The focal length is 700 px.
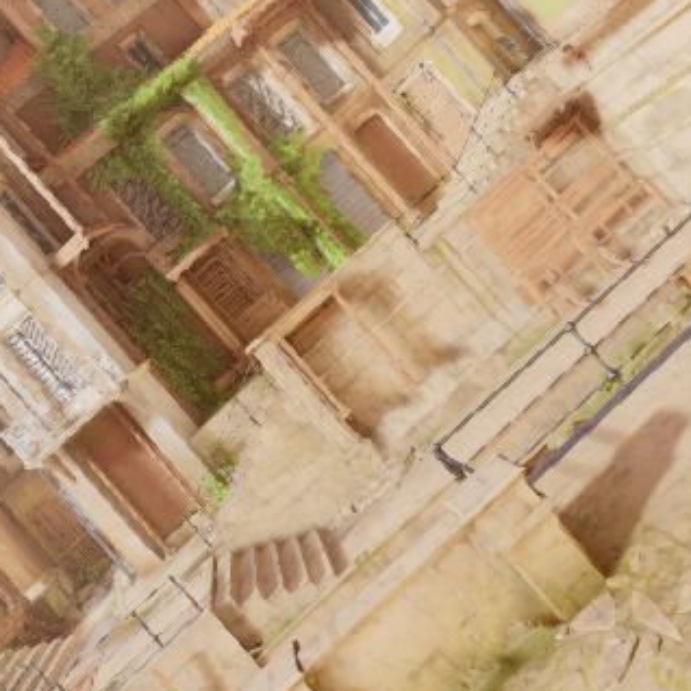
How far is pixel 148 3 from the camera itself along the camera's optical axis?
2361 centimetres

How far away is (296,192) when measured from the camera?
861 inches

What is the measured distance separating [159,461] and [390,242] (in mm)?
8705

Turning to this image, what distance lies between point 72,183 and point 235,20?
720 cm

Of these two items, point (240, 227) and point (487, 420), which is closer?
point (487, 420)

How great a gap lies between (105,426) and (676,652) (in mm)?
16841

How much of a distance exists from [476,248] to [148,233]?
10314 mm

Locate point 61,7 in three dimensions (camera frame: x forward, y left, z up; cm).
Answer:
(2332, 1045, 1251)

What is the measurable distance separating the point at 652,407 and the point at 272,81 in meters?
18.4

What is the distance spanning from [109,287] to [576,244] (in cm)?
1357

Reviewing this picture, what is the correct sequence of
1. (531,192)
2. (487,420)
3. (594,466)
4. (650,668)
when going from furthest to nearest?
1. (531,192)
2. (487,420)
3. (594,466)
4. (650,668)

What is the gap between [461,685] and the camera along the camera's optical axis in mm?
6123

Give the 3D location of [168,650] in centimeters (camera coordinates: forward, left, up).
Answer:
(1430, 362, -602)

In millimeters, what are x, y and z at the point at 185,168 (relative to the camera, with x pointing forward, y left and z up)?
(22190, 5354, 5960)

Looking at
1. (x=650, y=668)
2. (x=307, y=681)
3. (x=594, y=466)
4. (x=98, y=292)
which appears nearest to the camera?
(x=650, y=668)

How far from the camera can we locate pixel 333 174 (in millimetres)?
23138

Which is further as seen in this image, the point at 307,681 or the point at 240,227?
the point at 240,227

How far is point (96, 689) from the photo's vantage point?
15.3 metres

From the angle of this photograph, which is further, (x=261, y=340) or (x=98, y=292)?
(x=98, y=292)

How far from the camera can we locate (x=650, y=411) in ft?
25.6

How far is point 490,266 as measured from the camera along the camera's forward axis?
18326 millimetres

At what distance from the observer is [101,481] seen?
766 inches

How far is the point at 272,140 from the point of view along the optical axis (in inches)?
884
